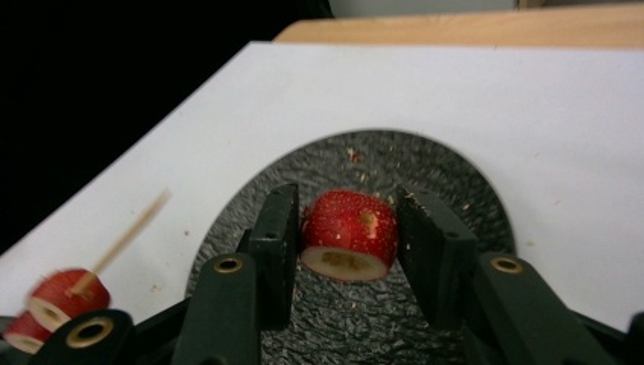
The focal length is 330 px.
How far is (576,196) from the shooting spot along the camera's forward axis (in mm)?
184

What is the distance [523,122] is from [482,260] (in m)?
0.204

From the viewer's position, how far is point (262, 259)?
72mm

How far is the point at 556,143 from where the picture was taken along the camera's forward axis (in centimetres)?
20.9

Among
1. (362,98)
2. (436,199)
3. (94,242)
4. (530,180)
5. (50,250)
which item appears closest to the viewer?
(436,199)

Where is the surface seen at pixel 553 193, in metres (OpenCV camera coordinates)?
(0.135, 0.007, 0.190)

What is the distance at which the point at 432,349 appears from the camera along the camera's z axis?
151mm

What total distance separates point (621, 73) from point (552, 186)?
0.344 ft

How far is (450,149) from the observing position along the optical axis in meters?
0.213

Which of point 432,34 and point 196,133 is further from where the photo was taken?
point 196,133

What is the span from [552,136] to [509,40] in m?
0.145

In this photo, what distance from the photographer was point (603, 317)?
0.482 ft

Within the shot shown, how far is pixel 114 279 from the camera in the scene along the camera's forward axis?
1.014ft

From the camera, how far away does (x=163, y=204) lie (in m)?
0.355

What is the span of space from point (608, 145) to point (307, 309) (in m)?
0.204

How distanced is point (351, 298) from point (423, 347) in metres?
0.048

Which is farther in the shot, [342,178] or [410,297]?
[342,178]

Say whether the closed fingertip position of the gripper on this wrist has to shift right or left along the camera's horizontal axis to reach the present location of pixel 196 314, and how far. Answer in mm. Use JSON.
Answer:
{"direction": "left", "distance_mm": 29}

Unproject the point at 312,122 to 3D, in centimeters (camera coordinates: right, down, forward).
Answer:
(-0.9, -6.1, 33.7)

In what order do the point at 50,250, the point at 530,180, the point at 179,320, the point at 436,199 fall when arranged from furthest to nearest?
the point at 50,250, the point at 530,180, the point at 436,199, the point at 179,320

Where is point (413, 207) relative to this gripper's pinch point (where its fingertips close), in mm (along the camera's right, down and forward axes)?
(16, 0, -25)

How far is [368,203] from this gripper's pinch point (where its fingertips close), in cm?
2.2

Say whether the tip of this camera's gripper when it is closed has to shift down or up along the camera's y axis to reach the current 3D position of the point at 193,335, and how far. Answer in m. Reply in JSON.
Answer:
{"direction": "down", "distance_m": 0.016}

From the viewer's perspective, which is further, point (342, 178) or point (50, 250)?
point (50, 250)

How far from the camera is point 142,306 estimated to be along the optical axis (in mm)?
271

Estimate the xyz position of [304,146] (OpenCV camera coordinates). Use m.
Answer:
(-0.014, -0.030, 0.279)

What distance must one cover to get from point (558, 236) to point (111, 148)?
35.76 inches
